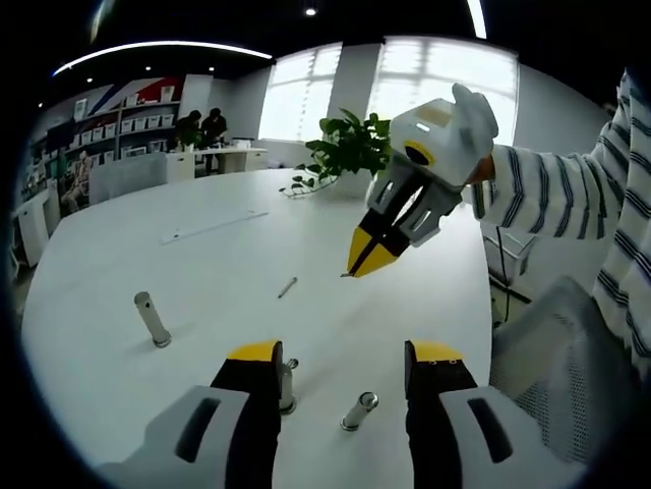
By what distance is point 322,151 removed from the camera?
72.9cm

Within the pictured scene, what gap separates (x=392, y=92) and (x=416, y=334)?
9.047 feet

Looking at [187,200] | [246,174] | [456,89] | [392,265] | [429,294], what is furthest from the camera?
[246,174]

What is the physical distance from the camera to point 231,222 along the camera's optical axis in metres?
0.460

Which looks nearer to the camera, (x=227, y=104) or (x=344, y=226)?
(x=344, y=226)

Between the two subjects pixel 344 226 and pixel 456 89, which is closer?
pixel 456 89

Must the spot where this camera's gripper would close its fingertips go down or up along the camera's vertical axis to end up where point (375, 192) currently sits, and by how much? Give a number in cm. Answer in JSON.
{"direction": "up", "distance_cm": 11.4}

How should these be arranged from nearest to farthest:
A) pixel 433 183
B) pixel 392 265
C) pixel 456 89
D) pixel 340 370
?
pixel 456 89 → pixel 433 183 → pixel 340 370 → pixel 392 265

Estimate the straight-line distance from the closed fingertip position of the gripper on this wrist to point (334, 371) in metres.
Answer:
0.105

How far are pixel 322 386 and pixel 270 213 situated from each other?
46.9 cm

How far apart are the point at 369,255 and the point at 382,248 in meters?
0.015

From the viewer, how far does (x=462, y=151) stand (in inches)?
4.81

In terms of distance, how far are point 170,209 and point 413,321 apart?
659mm

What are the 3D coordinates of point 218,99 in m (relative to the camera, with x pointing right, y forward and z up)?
(-2.936, 3.638, 3.602)

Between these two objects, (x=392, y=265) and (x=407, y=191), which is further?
(x=392, y=265)

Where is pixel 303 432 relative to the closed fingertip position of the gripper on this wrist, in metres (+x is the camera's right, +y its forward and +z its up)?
(-0.034, 0.015, -0.096)

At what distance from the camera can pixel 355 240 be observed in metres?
0.214

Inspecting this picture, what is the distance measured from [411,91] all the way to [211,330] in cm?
278.2

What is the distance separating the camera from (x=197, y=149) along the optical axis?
8.195ft

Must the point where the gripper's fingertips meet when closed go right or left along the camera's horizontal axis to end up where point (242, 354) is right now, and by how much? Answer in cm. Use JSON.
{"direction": "left", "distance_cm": 4.4}

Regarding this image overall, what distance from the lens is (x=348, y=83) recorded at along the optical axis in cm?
227.4

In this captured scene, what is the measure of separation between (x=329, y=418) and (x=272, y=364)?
0.424 feet

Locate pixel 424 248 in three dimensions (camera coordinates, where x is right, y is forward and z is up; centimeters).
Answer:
(21.9, 52.6, 0.2)

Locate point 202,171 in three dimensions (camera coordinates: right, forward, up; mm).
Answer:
(-2620, 3324, 1473)

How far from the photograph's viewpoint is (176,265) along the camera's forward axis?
0.282 m

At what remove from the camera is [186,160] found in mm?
2014

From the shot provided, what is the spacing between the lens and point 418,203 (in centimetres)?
18.7
